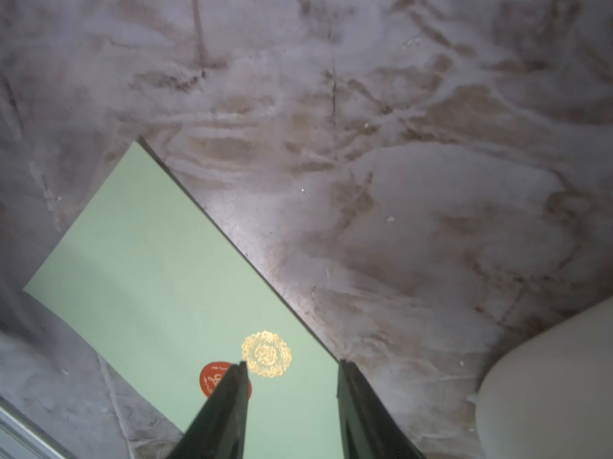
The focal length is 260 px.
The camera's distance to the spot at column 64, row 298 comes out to 139 millimetres.
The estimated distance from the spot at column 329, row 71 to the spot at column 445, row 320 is 110 millimetres.
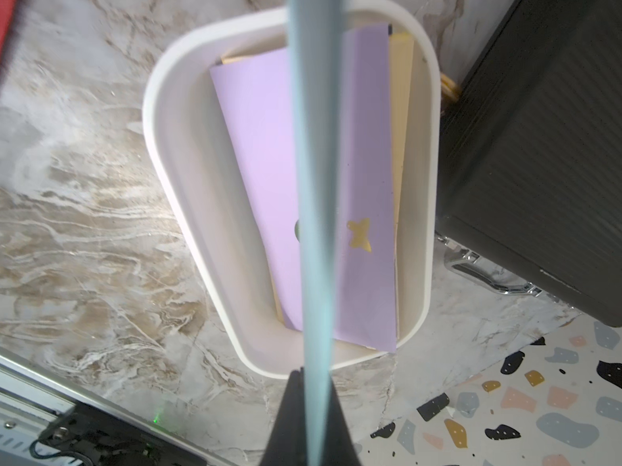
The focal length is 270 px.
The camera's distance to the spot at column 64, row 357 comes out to 269 millimetres.
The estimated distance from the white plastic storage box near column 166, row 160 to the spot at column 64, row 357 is 261 millimetres.
